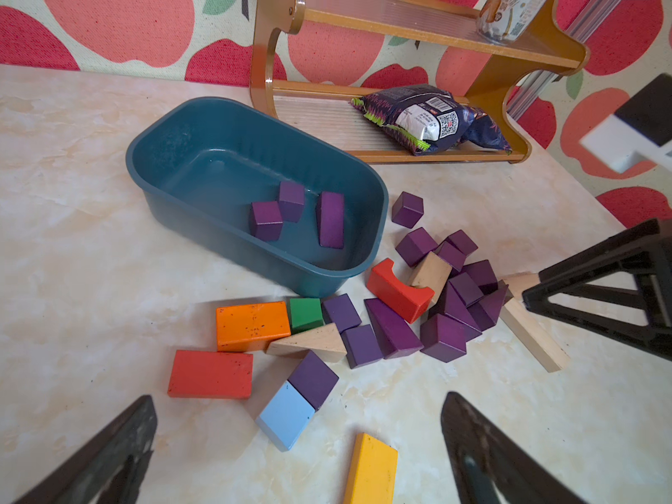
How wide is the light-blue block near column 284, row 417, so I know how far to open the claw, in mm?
29

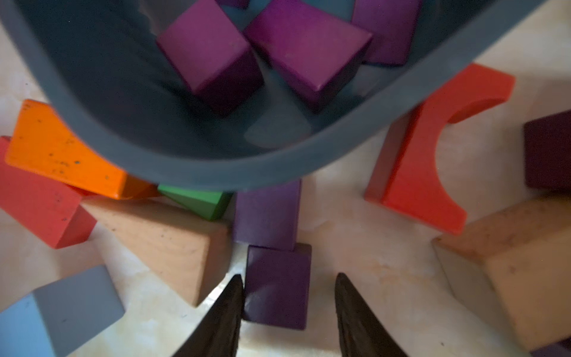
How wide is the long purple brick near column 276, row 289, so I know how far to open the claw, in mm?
28

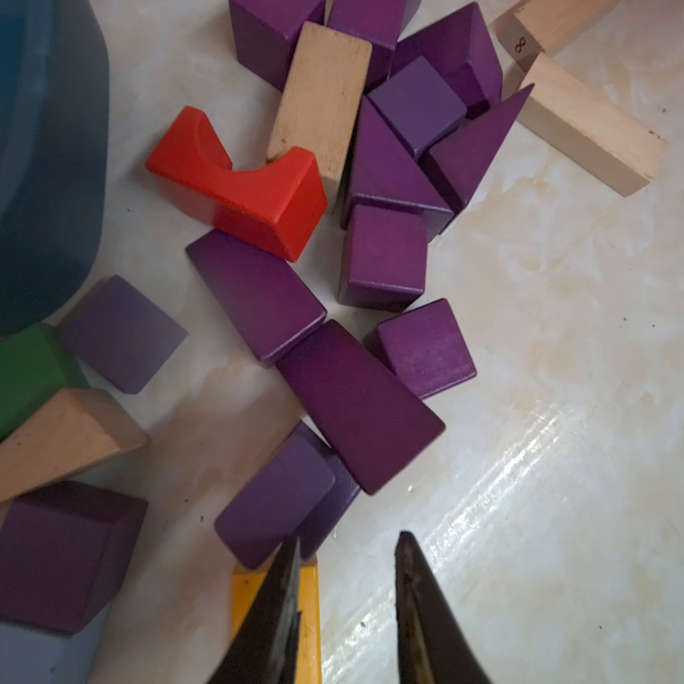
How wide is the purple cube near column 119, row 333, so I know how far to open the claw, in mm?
35

